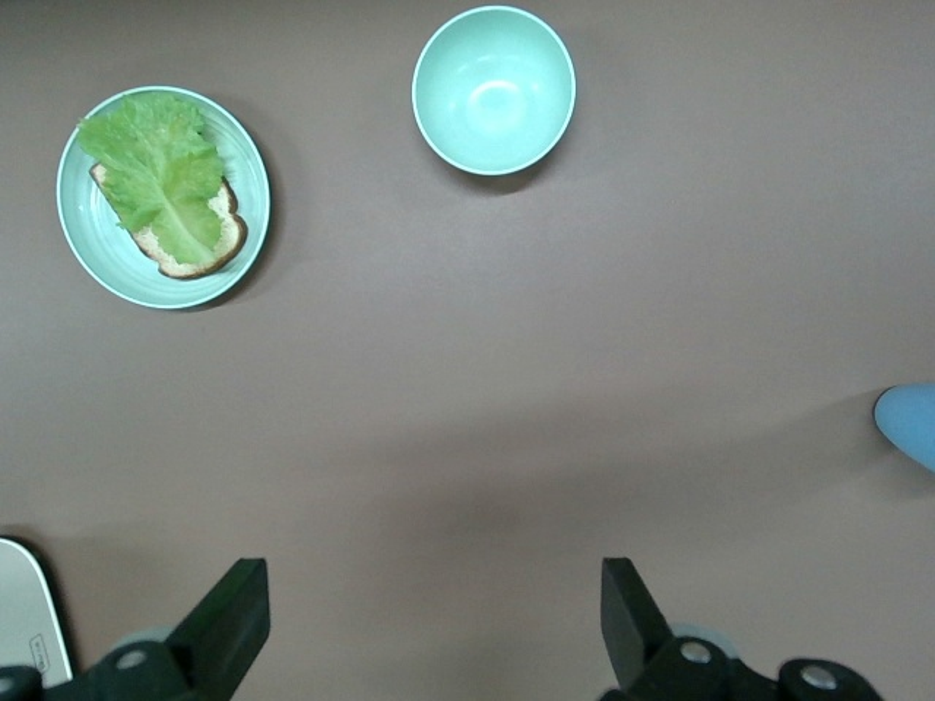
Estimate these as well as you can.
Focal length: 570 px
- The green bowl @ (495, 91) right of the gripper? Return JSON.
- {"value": true}
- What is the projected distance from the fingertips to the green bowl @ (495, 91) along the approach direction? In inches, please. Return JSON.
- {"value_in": 14.1}
